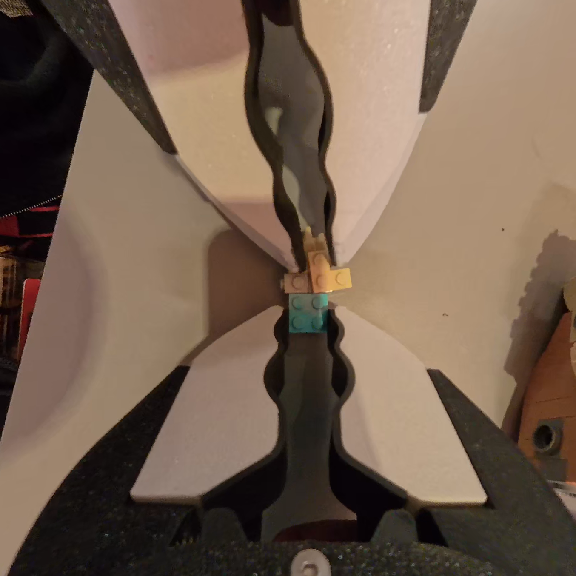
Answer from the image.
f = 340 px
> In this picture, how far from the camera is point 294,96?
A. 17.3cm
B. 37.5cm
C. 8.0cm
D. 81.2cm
A
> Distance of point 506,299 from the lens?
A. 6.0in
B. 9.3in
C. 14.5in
A
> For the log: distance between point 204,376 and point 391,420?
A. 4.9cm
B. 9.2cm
A
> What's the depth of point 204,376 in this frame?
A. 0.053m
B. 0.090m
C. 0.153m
B
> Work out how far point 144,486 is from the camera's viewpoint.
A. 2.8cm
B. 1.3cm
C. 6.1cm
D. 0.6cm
C
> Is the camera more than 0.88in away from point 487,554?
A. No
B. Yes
B
